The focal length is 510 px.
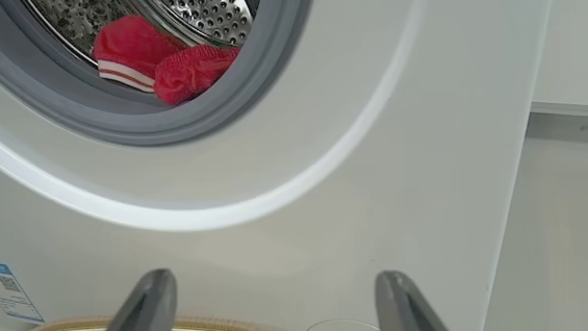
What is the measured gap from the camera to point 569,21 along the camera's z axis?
81.5 centimetres

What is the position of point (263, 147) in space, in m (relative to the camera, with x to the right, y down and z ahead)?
(-0.024, -0.013, 0.394)

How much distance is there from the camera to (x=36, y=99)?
0.431 metres

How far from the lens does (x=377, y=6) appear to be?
0.329 metres

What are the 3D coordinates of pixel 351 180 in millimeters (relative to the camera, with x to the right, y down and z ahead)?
(39, 11, 369)

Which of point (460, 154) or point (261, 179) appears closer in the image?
point (460, 154)

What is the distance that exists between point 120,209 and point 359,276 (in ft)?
0.721

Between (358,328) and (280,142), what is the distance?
184 millimetres

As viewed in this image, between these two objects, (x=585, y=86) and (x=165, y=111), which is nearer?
(x=165, y=111)

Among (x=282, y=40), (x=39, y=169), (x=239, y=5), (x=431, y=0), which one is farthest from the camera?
(x=239, y=5)

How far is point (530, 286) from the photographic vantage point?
0.642 metres

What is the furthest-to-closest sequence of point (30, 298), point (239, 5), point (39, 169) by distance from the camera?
point (239, 5)
point (30, 298)
point (39, 169)

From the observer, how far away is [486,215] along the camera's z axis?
358 millimetres

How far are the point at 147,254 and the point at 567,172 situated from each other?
27.54 inches

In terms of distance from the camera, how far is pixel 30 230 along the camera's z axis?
0.488 m

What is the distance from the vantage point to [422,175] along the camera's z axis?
0.354 meters

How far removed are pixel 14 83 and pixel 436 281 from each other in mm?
381

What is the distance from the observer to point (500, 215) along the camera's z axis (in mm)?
357

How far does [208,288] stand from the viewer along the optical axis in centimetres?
46.1

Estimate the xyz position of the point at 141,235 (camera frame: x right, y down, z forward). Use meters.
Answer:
(-0.138, 0.061, 0.446)

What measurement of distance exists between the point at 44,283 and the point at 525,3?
1.658 feet

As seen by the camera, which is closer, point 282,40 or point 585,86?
point 282,40

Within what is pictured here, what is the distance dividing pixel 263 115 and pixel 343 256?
126mm
